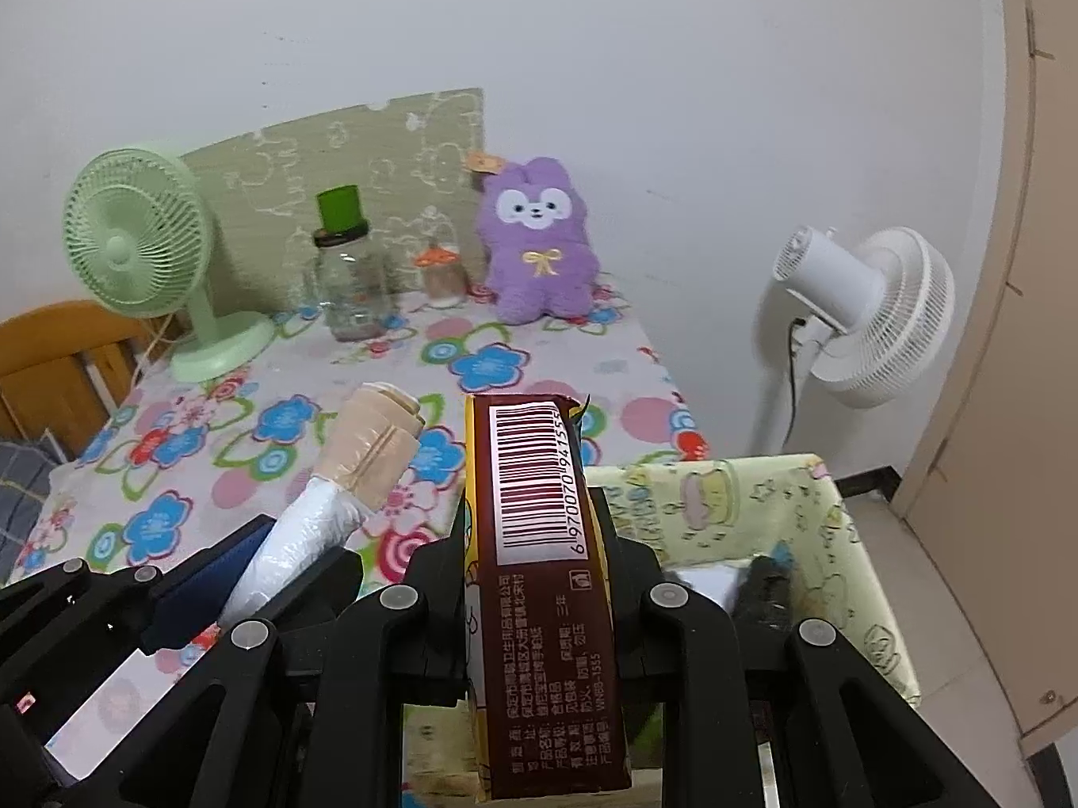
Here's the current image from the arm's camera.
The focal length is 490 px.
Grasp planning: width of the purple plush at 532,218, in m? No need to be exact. 0.12m
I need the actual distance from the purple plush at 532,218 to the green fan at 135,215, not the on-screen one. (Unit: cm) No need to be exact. 46cm
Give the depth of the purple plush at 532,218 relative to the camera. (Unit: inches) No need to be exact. 22in
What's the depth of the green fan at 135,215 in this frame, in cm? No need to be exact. 37cm
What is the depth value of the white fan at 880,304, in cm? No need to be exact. 54cm
